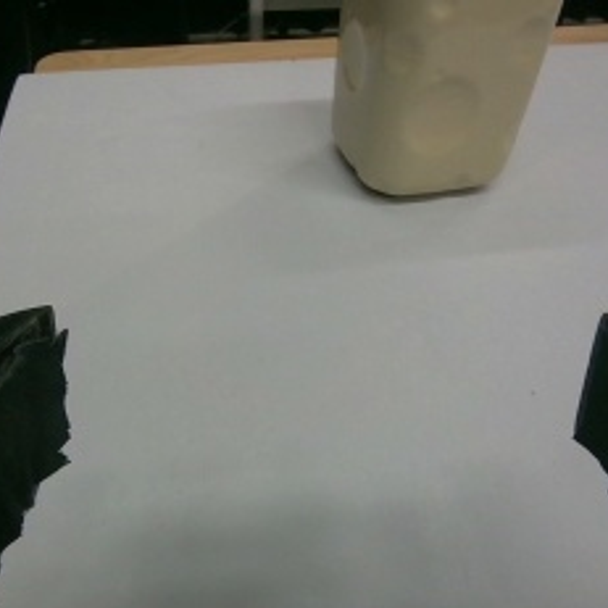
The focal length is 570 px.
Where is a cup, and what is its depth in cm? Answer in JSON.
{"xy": [440, 90], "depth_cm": 24.8}
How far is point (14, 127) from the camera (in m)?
0.343
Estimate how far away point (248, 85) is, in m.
0.391
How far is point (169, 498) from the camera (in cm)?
17.7
